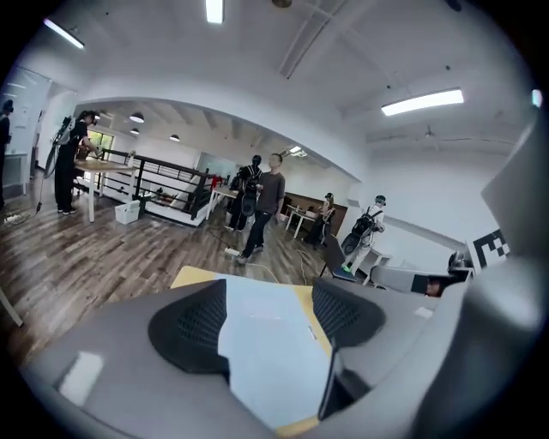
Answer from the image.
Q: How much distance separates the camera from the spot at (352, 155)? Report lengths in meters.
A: 2.798m.
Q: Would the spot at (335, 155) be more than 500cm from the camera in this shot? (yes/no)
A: No.
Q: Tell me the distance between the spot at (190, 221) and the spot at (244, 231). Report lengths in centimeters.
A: 121.0cm.
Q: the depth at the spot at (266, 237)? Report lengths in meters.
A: 3.271m.
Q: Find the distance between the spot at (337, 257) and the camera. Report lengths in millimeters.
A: 1392mm.
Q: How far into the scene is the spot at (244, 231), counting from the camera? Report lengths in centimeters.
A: 303.5cm.
